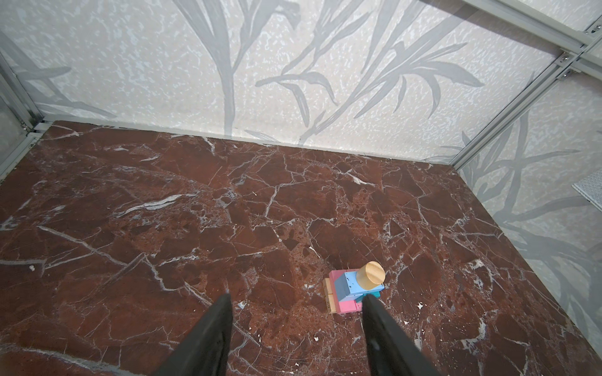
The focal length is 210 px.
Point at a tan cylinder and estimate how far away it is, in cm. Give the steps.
Position in the image: (371, 274)
Edge pixels: (358, 284), (382, 268)
Apparent span = sqrt((382 - 358)^2 + (284 - 268)^2) = 29 px
Physical span: about 4.1 cm
Depth = focal length * physical span / apparent span = 210 * 4.1 / 29 = 29.7 cm
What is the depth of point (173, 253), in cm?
33.9
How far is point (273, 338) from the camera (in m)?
0.308
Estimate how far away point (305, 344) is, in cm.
31.4
